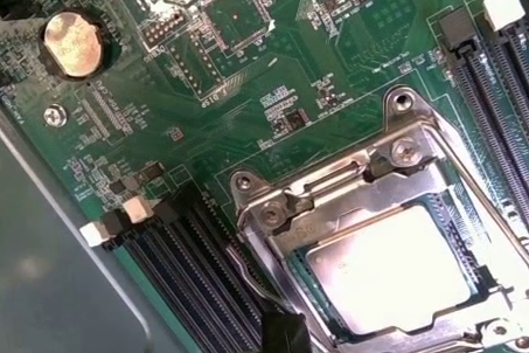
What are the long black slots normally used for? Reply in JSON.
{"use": "holding memory modules"}

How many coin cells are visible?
There is one coin cell.

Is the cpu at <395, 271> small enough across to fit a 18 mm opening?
No.

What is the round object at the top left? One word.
Battery

